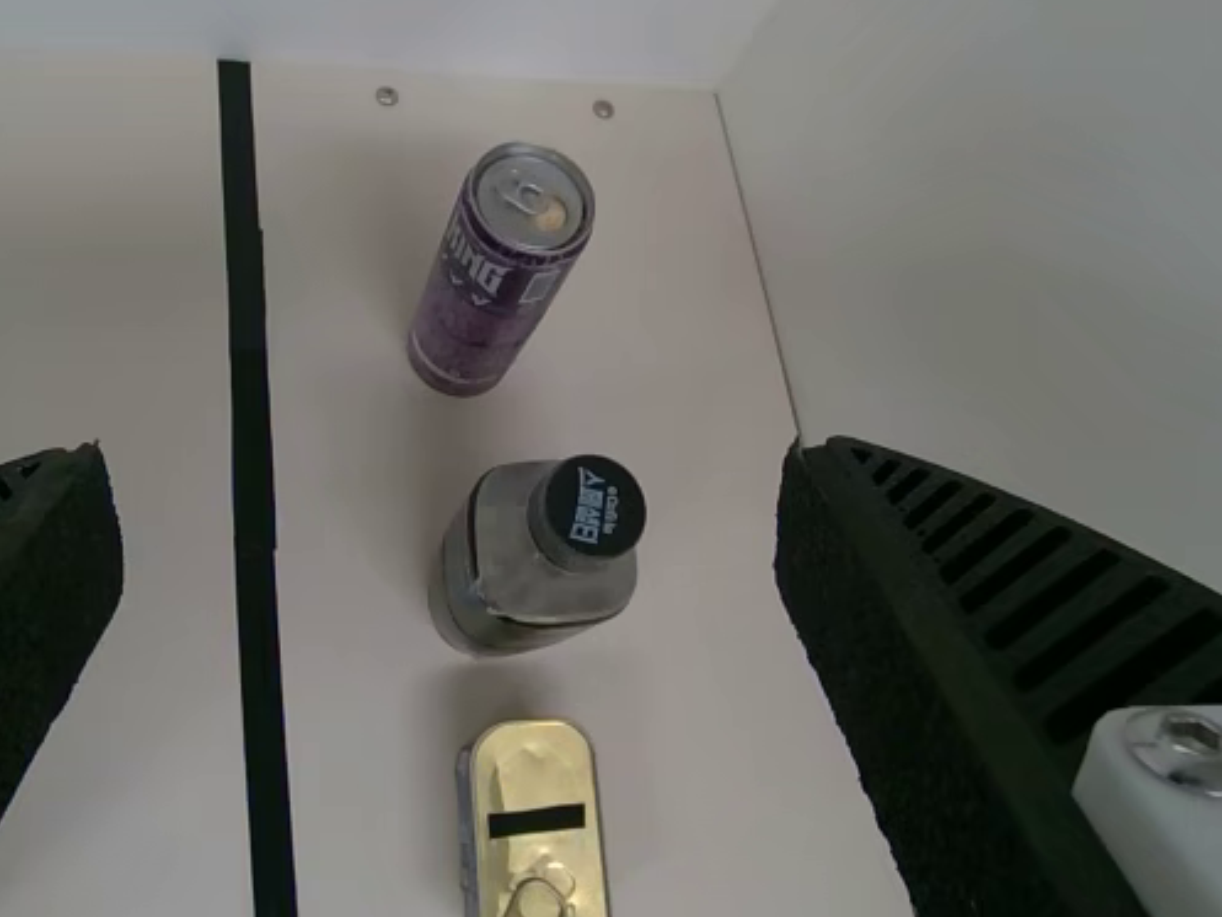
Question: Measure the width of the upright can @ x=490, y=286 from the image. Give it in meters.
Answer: 0.055 m.

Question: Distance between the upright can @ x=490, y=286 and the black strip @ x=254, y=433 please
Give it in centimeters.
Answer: 15.5 cm.

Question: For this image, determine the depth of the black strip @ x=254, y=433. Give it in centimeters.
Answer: 48.7 cm.

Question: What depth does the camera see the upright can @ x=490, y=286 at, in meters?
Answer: 0.414 m.

